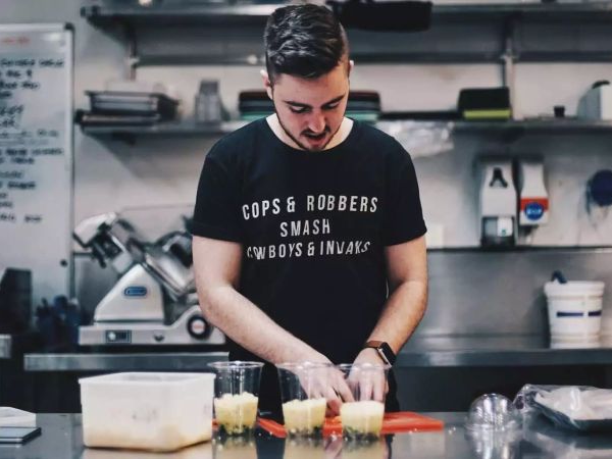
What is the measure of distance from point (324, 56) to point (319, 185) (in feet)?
1.14

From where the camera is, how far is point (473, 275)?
142 inches

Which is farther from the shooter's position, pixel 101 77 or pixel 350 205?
pixel 101 77

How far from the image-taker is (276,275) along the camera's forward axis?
6.38ft

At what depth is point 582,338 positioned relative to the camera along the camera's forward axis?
11.0 feet

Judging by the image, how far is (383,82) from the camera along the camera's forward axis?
3.69m

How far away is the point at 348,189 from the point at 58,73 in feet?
7.08

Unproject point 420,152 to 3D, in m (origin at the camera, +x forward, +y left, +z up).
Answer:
(3.64, -0.45, 0.30)

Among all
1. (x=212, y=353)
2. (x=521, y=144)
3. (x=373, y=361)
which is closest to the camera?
(x=373, y=361)

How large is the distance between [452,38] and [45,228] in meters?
1.80

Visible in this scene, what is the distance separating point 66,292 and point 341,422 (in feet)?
8.02

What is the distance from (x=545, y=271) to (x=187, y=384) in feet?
8.12

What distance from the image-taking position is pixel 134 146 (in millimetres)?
3707

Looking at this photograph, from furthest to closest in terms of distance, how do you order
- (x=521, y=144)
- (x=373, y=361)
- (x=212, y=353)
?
(x=521, y=144)
(x=212, y=353)
(x=373, y=361)

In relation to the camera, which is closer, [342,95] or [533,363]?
[342,95]

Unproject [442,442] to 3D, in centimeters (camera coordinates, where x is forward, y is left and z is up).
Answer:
(143, -21, -33)

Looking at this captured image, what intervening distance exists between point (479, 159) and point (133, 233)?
1.38m

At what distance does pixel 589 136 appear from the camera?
3679 millimetres

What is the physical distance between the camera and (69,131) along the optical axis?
12.2 feet

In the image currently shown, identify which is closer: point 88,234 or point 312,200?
point 312,200

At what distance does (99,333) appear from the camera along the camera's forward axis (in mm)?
3100

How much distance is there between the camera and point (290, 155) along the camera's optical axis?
194 cm

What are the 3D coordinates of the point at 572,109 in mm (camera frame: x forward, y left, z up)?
(3693, -1069, 480)
